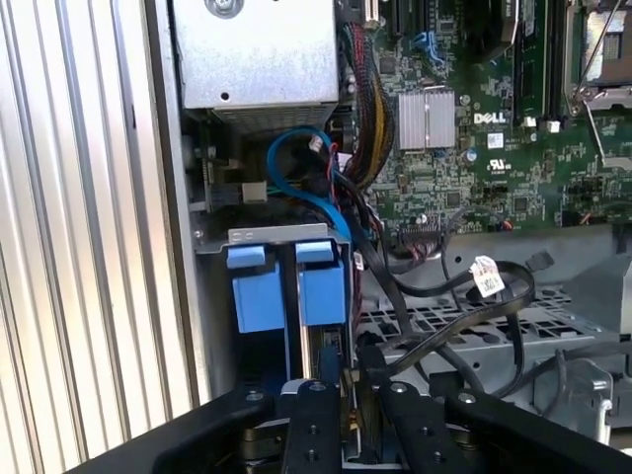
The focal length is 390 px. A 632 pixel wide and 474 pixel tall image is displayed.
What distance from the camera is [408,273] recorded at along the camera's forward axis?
13.21 inches

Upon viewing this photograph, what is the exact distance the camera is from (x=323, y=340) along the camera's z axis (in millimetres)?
189

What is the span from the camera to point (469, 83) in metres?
0.302

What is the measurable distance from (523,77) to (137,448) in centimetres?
33.4

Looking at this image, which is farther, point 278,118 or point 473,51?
point 473,51

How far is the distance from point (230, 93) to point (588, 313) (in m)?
0.288

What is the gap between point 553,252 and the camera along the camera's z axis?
341mm

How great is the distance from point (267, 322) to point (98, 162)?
0.746 feet

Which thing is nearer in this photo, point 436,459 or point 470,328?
point 436,459

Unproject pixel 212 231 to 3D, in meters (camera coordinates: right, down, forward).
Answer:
(-0.049, -0.005, 0.186)

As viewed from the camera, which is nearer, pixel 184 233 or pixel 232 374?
pixel 184 233

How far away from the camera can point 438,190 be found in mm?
314

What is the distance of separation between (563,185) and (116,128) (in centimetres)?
37.0

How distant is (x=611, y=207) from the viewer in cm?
32.6

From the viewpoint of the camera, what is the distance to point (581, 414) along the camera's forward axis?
208 mm

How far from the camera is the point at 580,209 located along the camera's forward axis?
0.325 meters

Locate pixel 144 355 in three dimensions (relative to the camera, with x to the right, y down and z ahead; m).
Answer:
(-0.151, 0.099, 0.340)

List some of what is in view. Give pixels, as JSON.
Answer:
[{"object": "blue cable", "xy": [280, 181]}]
